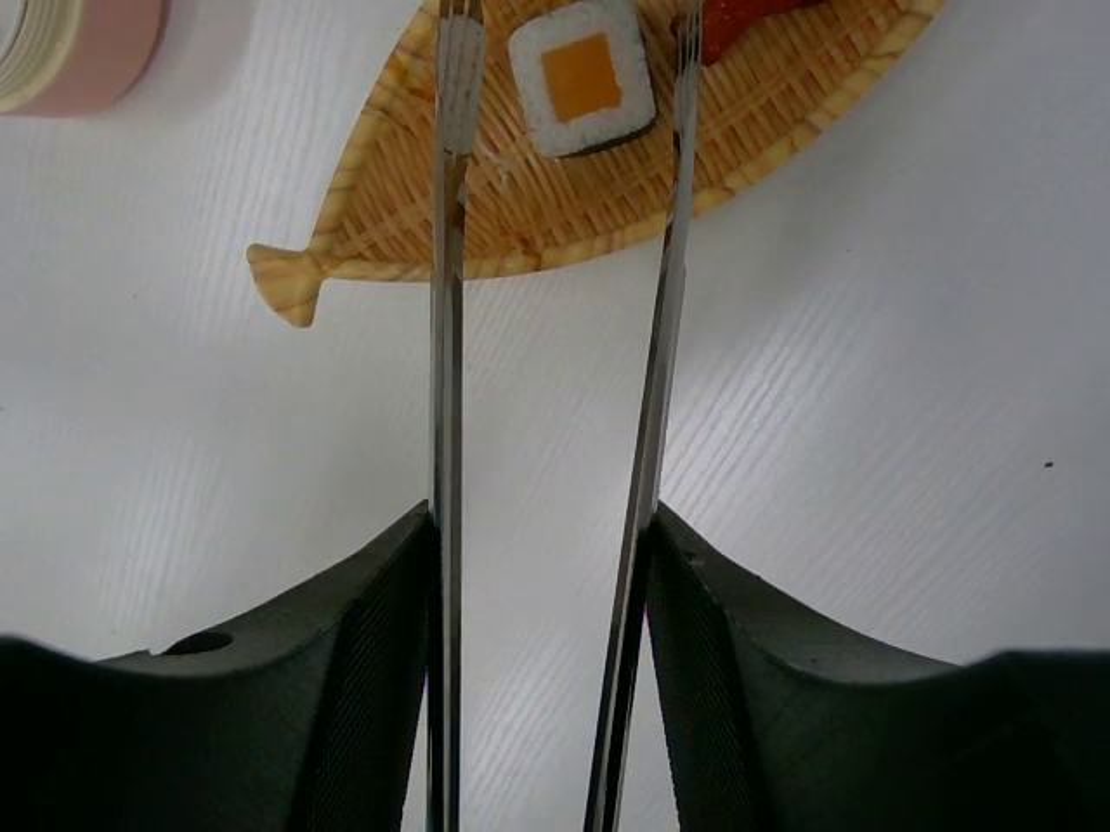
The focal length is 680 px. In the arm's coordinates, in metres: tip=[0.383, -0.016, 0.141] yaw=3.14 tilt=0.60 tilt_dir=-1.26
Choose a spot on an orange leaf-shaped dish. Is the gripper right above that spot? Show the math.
Orange leaf-shaped dish: pixel (803, 65)
Going straight down, the gripper lands at: (608, 380)
Gap right in the picture: about 0.058 m
Gap up in the picture: about 0.106 m
Picture right, in the arm's axes = (cos(yaw), sin(yaw)) = (cos(3.14), sin(3.14)) = (-1.000, 0.002)
Picture up, in the arm's axes = (-sin(yaw), cos(yaw)) = (-0.002, -1.000)
Move = gap right * picture right + gap up * picture up = 0.058 * (-1.000, 0.002) + 0.106 * (-0.002, -1.000) = (-0.058, -0.106) m
Goal = tip + move = (0.383, -0.016) + (-0.058, -0.106) = (0.325, -0.122) m
Distance to move = sqrt((-0.058)^2 + (-0.106)^2) = 0.121 m
Lined up (within 0.02 m)? 0.121 >= 0.02, so no
